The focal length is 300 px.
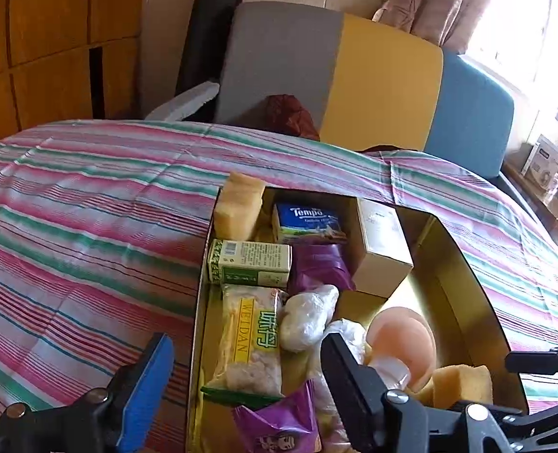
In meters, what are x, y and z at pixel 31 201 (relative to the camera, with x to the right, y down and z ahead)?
(-0.346, -0.048, 0.310)

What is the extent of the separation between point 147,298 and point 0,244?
0.225 m

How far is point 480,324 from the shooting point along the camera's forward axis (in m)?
0.242

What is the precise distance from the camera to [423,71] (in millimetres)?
849

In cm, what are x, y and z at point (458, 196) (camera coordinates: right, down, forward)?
(36.1, -6.8, 51.1)

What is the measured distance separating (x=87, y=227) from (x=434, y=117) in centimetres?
107.1

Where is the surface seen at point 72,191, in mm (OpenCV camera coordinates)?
(-288, -58, 341)

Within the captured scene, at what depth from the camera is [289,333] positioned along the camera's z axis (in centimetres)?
20.0

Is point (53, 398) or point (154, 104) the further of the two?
point (154, 104)

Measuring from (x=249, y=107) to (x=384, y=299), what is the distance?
0.882 metres

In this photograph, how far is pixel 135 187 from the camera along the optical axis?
365mm

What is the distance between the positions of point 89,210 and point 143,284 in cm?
14.9

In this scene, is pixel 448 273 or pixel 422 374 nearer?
pixel 422 374

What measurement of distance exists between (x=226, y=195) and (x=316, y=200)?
0.108 metres

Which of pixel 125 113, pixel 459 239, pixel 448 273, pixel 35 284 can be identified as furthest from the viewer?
pixel 125 113

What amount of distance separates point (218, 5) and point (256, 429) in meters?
1.231

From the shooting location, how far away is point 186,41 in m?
0.969

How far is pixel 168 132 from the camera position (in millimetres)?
511

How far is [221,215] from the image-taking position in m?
0.258

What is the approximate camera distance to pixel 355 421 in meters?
0.070

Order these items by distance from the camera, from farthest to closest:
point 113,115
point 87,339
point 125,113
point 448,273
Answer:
point 125,113
point 113,115
point 448,273
point 87,339

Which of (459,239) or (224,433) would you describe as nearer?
(224,433)

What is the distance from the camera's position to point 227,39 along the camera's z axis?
89.3 centimetres
